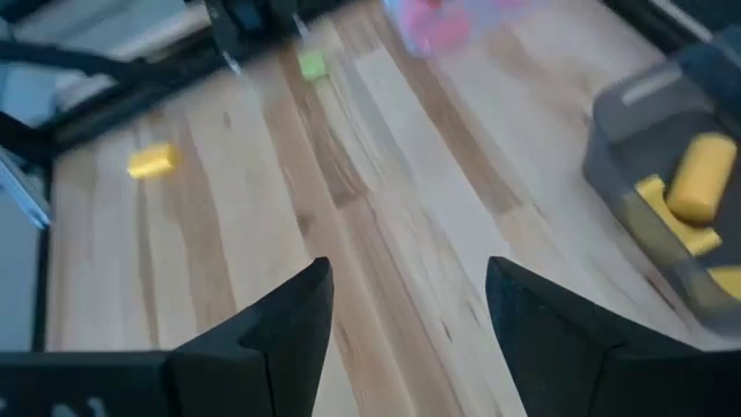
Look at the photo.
Operator: Forward gap along the gripper's axis between gripper tips and the green block?
A) 430 mm
B) 91 mm
C) 42 mm
D) 198 mm
Robot: A
Operator: how much do we translate the arm in the plane at right angles to the fingers to target the green block
A) 95 mm to the left and 64 mm down
B) 95 mm to the left and 64 mm up
C) 95 mm to the right and 64 mm up
D) 95 mm to the right and 64 mm down
Robot: B
